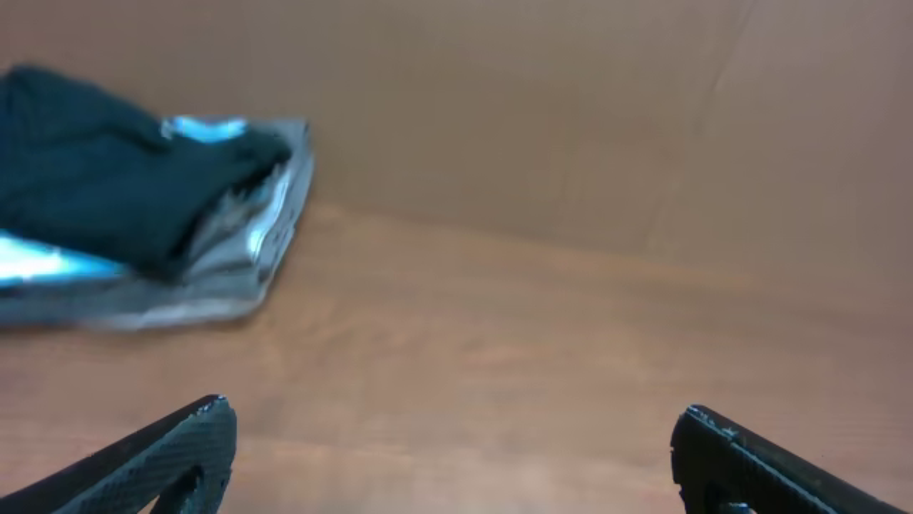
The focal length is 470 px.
1. need to line the fingers up with the dark cloth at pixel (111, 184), which way, left or right?
left
2. how far do I still have to push forward to be even with the dark cloth
23.7 cm
